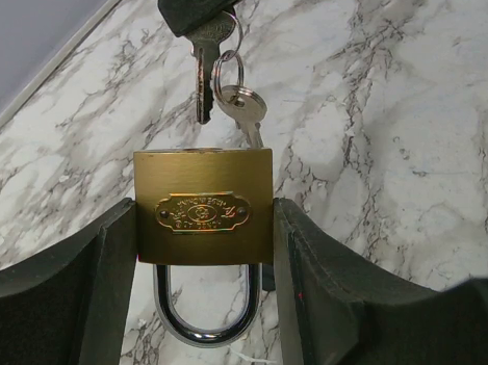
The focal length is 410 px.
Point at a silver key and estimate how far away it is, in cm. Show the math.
Location: (244, 105)
Endpoints: (236, 122), (263, 101)
Size in pixels = √((263 - 236)² + (122 - 101)²) = 34 px
Real size ≈ 1.3 cm
Depth = focal length × real size / size in pixels = 410 × 1.3 / 34 = 15.7 cm
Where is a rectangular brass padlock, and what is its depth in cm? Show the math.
Location: (204, 200)
Endpoints: (136, 206), (272, 206)
Size in pixels = 272 - 136 = 136 px
Real size ≈ 4.6 cm
Depth = focal length × real size / size in pixels = 410 × 4.6 / 136 = 13.9 cm
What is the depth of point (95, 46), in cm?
54.4
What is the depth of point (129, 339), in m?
0.296
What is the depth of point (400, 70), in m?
0.369
